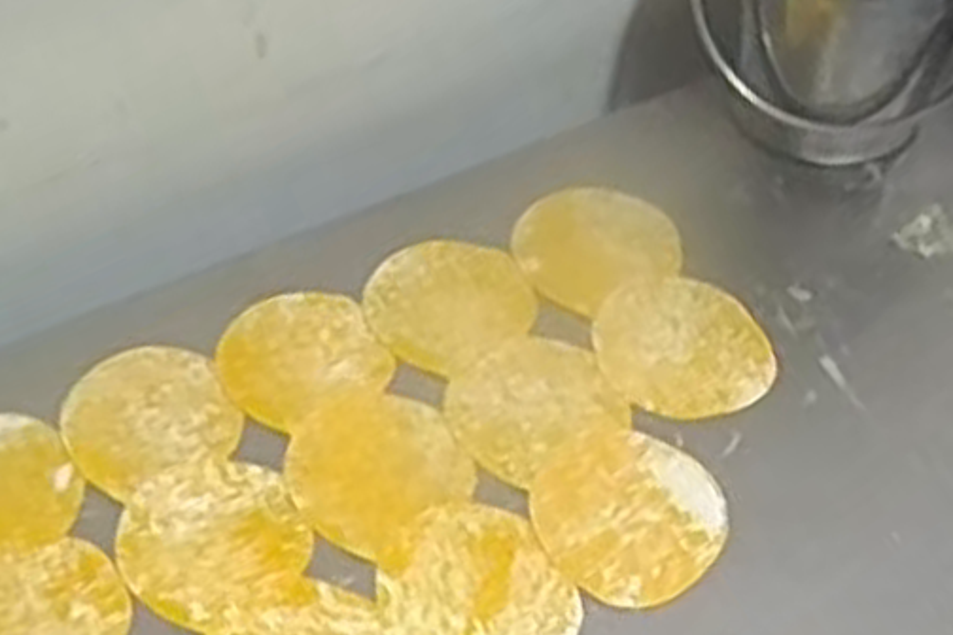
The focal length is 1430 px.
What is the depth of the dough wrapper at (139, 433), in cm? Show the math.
Edge pixels: (66, 449), (222, 384)
True size ≈ 7.7 cm
Apparent size = √((222 - 66)² + (449 - 384)²) = 169 px
Depth = focal length · true size / apparent size = 1430 · 7.7 / 169 = 65.2 cm
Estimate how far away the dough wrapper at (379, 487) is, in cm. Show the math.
Edge pixels: (299, 510), (440, 414)
True size ≈ 7.6 cm
Apparent size = √((440 - 299)² + (510 - 414)²) = 171 px
Depth = focal length · true size / apparent size = 1430 · 7.6 / 171 = 63.6 cm
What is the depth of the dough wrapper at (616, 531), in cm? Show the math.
Edge pixels: (530, 520), (729, 520)
True size ≈ 8.7 cm
Apparent size = 729 - 530 = 199 px
Depth = focal length · true size / apparent size = 1430 · 8.7 / 199 = 62.5 cm
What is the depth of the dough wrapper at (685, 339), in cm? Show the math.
Edge pixels: (592, 347), (773, 347)
True size ≈ 8.6 cm
Apparent size = 773 - 592 = 181 px
Depth = focal length · true size / apparent size = 1430 · 8.6 / 181 = 67.9 cm
